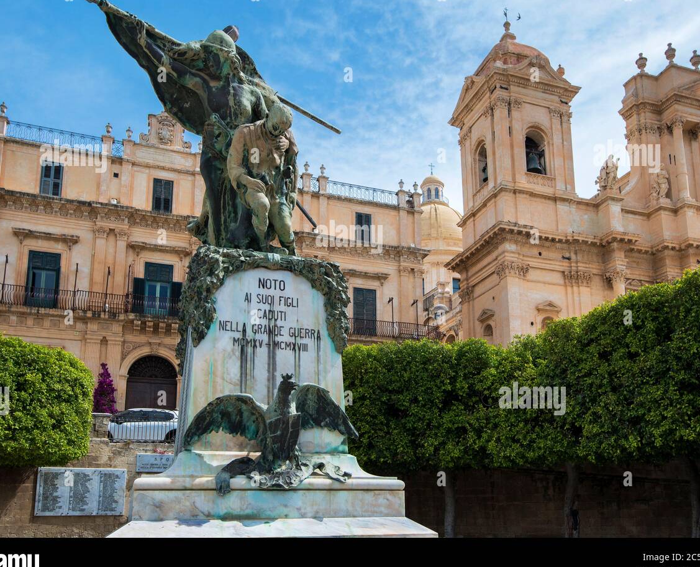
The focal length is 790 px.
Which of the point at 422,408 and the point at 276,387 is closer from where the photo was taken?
the point at 276,387

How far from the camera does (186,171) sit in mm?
39594

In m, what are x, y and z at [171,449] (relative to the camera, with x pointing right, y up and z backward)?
(-5.62, -5.24, -24.88)

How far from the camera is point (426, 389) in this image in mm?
23563

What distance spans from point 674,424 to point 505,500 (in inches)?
361

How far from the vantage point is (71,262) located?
1447 inches

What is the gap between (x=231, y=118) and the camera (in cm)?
920

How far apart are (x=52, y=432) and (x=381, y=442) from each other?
9242 mm

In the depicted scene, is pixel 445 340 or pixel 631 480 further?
pixel 445 340

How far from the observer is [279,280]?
28.0 feet

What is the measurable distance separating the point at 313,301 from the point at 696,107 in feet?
133

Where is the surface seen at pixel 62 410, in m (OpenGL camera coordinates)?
(-8.08, -3.55, -22.14)

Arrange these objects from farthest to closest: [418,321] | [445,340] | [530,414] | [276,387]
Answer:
[445,340]
[418,321]
[530,414]
[276,387]

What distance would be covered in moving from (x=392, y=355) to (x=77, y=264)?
19.2 meters

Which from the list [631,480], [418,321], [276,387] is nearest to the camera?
[276,387]

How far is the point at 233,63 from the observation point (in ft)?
30.4

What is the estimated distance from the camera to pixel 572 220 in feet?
132

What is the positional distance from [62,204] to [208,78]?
1177 inches

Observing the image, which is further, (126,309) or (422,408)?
(126,309)

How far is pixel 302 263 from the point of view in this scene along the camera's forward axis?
8606 mm

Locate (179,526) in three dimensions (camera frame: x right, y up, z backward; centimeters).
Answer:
(-145, -206, -673)

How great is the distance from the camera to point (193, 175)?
3963 centimetres

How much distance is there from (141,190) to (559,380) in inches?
972
